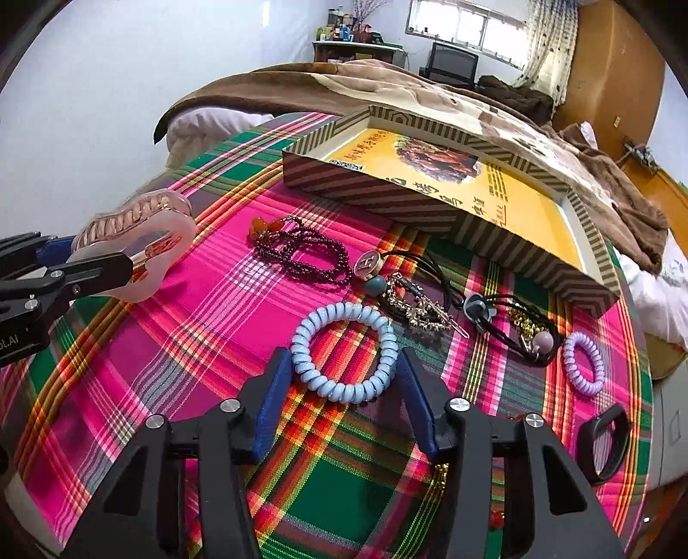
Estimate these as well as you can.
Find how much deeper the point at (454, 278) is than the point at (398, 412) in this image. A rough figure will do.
6 cm
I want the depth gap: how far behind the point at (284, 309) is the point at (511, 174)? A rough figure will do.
15 cm
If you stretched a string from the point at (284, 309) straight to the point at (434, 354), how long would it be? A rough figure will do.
9 cm
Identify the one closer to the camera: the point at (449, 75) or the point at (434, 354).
the point at (434, 354)
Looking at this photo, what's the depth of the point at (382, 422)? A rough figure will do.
11 cm
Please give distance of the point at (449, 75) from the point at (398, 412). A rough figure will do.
261 cm
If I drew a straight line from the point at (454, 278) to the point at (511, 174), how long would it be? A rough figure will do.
26 cm
